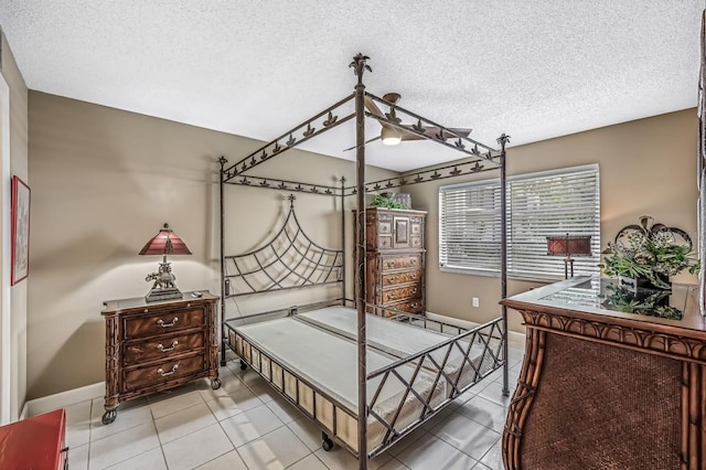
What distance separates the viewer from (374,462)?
1828 mm

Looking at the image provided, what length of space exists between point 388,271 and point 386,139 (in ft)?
7.11

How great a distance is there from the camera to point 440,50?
1851mm

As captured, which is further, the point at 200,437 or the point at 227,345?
the point at 227,345

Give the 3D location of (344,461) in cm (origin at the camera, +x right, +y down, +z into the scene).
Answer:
(-5, 140, 183)

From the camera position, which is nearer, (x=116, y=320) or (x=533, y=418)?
(x=533, y=418)

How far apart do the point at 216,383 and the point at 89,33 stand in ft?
8.86

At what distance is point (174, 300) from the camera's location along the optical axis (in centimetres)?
255

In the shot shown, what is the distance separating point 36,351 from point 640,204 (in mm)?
5512

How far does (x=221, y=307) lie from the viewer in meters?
3.21

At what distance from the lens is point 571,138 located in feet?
11.1

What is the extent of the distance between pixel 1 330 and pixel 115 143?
1.70 metres

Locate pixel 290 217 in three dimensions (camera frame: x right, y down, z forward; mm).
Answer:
(-806, -221, 3846)

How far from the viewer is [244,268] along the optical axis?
11.3 feet

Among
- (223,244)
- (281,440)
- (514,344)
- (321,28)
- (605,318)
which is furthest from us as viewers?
(514,344)

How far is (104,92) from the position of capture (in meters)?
2.38

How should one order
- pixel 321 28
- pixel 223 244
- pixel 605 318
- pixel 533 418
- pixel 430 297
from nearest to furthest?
pixel 605 318
pixel 533 418
pixel 321 28
pixel 223 244
pixel 430 297

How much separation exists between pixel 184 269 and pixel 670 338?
3442 mm

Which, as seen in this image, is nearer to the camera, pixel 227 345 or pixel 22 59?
pixel 22 59

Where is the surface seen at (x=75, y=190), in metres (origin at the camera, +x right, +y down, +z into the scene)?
(-2.34, -0.38, 2.51)

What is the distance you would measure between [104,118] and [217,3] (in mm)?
1902

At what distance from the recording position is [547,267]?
362cm

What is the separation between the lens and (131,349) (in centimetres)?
231
